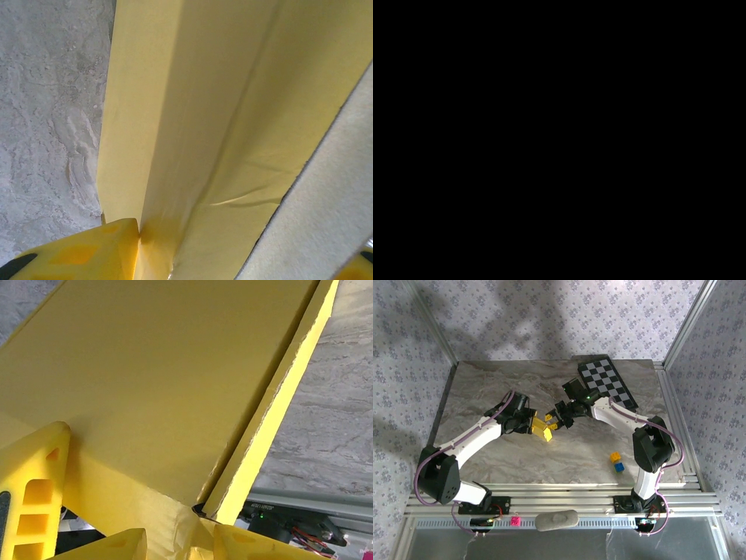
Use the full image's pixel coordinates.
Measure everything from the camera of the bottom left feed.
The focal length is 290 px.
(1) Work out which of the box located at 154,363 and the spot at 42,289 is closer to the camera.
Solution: box located at 154,363
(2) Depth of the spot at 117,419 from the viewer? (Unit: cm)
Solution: 12.7
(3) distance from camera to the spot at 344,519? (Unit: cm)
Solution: 34.7
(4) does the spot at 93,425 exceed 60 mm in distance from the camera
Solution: Yes.
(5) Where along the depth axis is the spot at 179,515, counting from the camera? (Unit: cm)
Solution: 9.7
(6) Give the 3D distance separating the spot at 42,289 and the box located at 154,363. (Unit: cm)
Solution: 23.6
